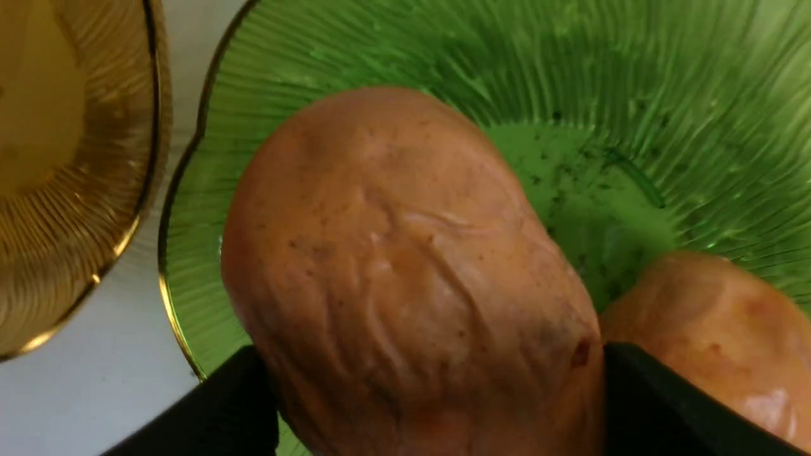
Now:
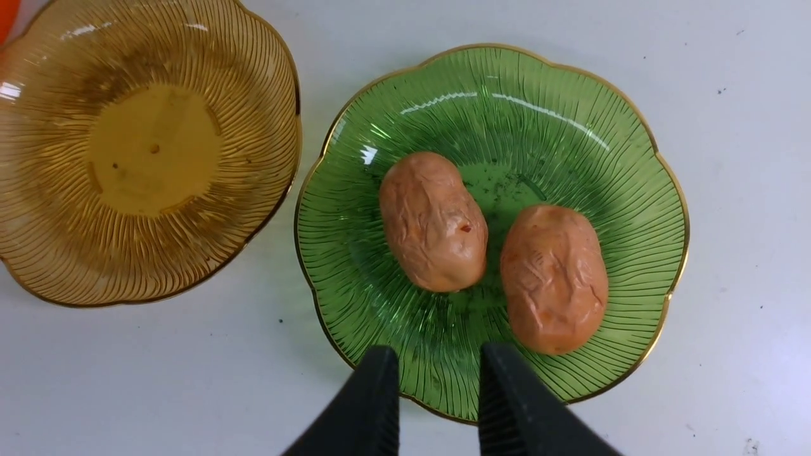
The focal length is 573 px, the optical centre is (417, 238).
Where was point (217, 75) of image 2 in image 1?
out of view
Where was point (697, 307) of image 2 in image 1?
out of view
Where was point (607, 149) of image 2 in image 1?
out of view
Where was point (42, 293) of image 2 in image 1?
out of view
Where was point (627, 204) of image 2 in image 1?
out of view
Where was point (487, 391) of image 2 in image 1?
on the gripper
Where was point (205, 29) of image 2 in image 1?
out of view
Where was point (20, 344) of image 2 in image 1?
out of view
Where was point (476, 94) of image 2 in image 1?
out of view
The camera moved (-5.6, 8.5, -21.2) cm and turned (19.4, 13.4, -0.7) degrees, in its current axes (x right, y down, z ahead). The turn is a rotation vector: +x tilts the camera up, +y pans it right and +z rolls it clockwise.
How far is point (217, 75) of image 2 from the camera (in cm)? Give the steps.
Match in image 1: out of view, so can't triangulate
Estimated depth ≈ 44.8 cm
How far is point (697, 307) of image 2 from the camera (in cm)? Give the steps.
Match in image 1: out of view, so can't triangulate
Estimated depth ≈ 39.6 cm
